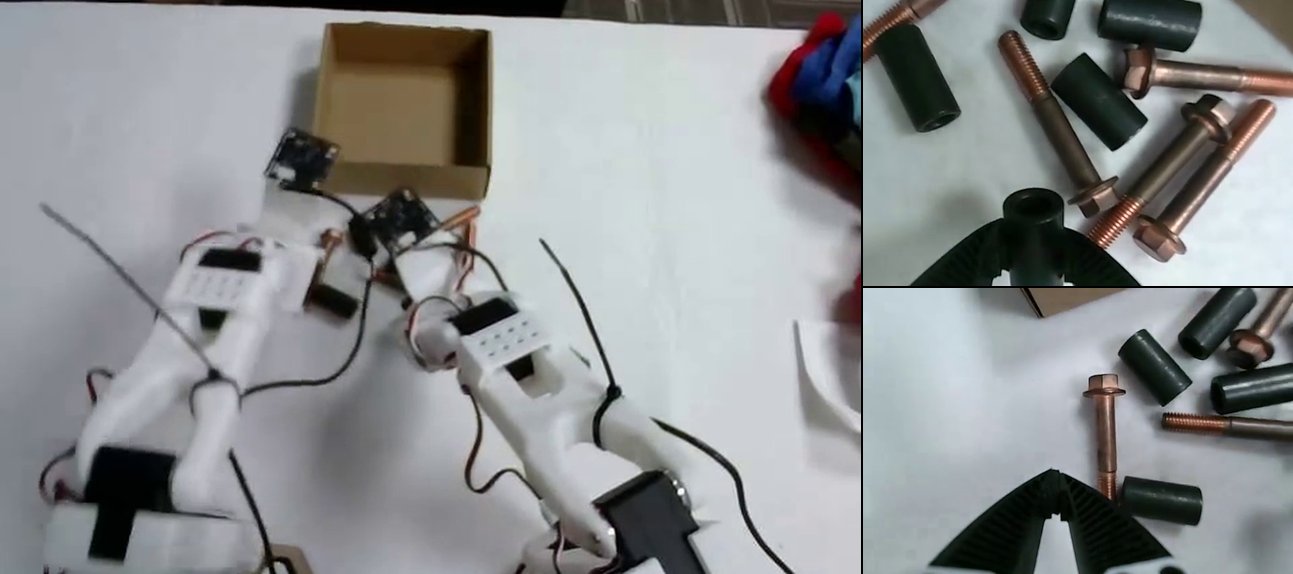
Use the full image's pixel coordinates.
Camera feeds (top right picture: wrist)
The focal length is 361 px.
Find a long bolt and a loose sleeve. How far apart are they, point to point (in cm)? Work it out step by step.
Long bolt: at (1060, 123), depth ≈ 13.9 cm
Loose sleeve: at (1096, 102), depth ≈ 13.3 cm
Gap across the image ≈ 1.5 cm
Depth gap = 13.9 − 13.3 = 0.6 cm
Straight-line distance = √(gap across the image² + depth gap²) = √(1.5² + 0.6²) = 1.6 cm
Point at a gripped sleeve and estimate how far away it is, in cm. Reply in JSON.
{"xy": [1034, 209], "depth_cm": 12.5}
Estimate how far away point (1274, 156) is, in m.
0.146
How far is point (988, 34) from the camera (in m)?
0.148
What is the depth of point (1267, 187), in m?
0.146
